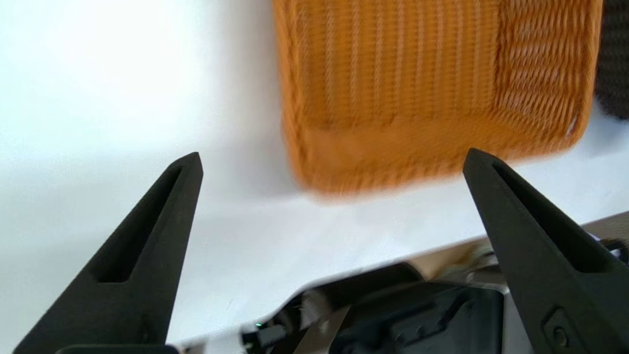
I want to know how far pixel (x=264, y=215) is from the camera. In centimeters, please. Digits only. 33.5
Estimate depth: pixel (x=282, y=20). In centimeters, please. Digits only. 22.9
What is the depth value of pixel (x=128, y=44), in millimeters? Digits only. 270
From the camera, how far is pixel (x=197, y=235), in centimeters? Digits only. 31.7
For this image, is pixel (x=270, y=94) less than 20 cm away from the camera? nope
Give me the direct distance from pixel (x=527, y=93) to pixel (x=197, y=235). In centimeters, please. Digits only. 33.5
